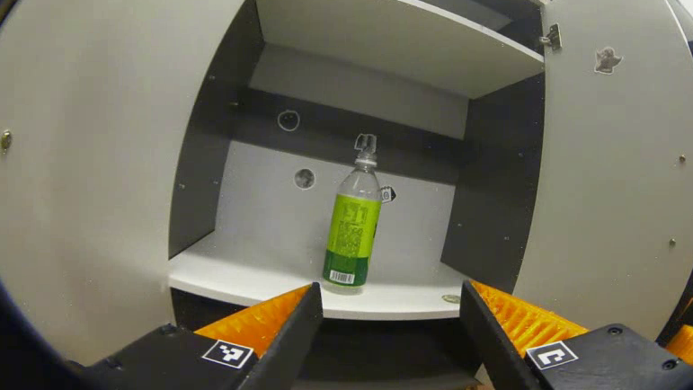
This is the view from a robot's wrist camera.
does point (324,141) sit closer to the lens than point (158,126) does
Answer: no
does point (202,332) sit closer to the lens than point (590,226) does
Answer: yes
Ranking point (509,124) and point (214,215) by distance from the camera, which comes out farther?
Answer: point (214,215)
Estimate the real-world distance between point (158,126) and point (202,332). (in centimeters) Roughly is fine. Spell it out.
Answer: eighteen centimetres
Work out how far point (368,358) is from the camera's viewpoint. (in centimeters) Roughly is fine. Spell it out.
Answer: forty-eight centimetres
